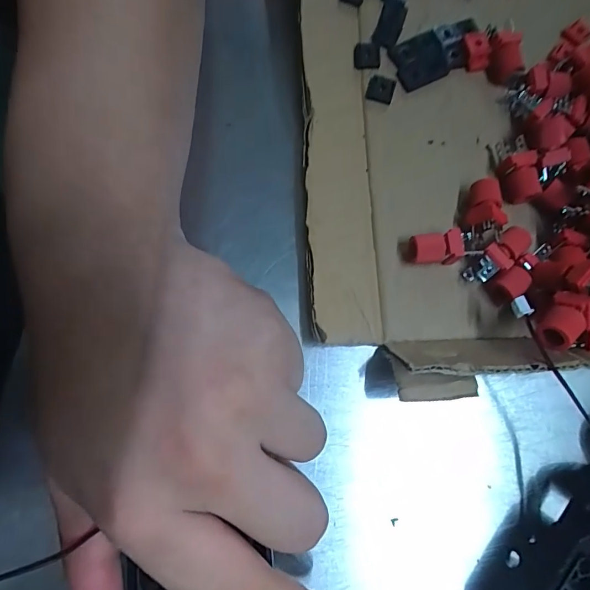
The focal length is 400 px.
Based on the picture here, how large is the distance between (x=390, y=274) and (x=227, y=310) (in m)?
0.104

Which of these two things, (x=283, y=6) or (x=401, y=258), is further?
(x=283, y=6)

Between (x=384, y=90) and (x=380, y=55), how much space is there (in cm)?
2.1

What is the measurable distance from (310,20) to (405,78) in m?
0.063

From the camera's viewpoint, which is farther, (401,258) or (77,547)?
(401,258)

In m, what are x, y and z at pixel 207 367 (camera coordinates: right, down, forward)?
(-0.025, 0.021, 0.114)

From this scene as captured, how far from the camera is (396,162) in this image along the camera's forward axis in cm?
21.1

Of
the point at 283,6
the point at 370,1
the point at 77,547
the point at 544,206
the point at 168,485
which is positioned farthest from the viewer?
the point at 283,6

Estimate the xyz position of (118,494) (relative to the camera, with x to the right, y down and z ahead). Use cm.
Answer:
(-4.8, 5.4, 10.9)

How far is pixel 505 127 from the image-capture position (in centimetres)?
21.8

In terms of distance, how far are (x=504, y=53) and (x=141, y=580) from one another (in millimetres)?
288

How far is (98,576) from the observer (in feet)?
0.422

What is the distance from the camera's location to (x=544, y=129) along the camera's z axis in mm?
200

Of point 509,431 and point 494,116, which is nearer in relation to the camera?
point 509,431

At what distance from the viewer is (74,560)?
0.127 meters

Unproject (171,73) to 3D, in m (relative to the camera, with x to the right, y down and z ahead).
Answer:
(-0.043, -0.077, 0.140)

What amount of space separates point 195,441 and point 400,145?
179 mm

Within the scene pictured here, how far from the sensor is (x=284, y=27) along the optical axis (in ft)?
0.947

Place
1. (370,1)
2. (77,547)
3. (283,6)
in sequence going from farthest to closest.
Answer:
(283,6)
(370,1)
(77,547)

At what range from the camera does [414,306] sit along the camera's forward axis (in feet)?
0.638

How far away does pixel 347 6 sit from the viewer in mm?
225

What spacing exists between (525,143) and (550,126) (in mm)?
13

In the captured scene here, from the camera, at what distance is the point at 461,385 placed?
0.165m
